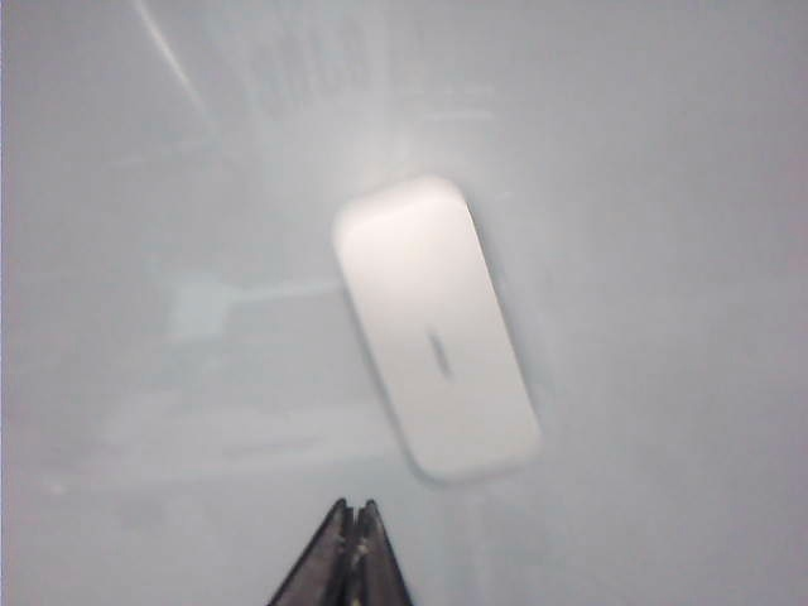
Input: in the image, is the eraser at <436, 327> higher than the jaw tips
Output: Yes.
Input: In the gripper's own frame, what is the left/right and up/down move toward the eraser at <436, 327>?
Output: 0.7 in right, then 2.7 in down.
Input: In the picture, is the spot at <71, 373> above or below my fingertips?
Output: Above.
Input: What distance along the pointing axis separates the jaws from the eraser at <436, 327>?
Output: Roughly 6.3 in.
